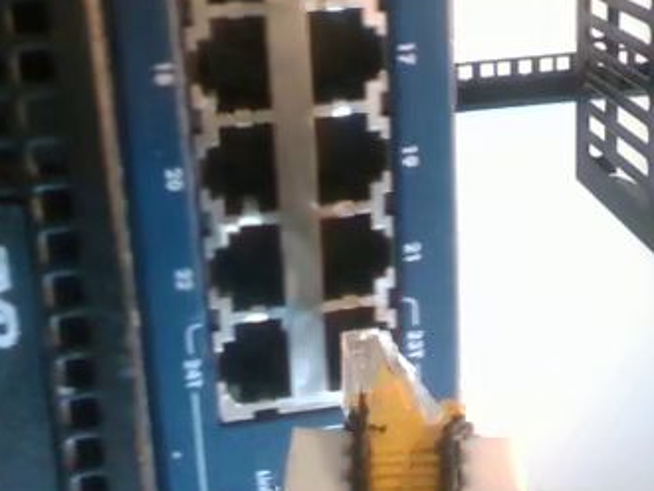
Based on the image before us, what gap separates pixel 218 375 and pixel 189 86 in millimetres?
40

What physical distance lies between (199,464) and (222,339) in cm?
1.8

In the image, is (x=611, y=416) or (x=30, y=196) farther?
(x=611, y=416)

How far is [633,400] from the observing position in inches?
104.67

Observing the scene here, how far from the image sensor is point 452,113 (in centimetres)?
15.6

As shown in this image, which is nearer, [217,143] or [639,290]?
[217,143]

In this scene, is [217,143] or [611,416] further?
[611,416]

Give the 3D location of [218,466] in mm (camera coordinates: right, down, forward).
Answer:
(-15, 30, 169)

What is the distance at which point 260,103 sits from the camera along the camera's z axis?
15.1 centimetres

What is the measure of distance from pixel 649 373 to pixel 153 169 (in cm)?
260.2

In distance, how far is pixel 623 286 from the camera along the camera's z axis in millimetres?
2506

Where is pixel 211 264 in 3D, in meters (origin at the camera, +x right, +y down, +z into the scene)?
(-0.015, 0.002, 0.158)

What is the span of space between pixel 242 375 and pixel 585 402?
8.384ft

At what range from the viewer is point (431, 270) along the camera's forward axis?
0.536 ft

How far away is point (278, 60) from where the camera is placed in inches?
5.89

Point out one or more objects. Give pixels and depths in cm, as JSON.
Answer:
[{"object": "blue switch", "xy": [423, 24], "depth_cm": 15.1}]

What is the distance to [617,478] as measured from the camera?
2753 mm

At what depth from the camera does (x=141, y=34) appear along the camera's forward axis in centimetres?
14.5
